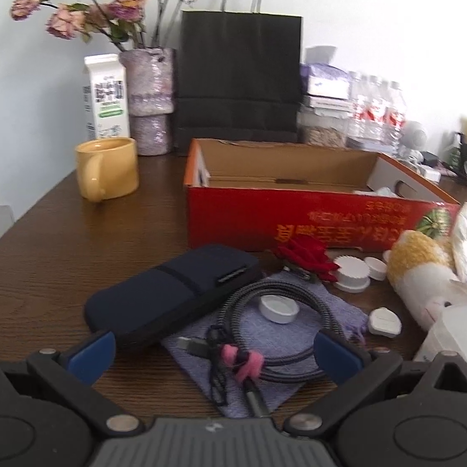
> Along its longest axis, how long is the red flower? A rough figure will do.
5 centimetres
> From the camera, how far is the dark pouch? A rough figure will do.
21 centimetres
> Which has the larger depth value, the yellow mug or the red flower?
the yellow mug
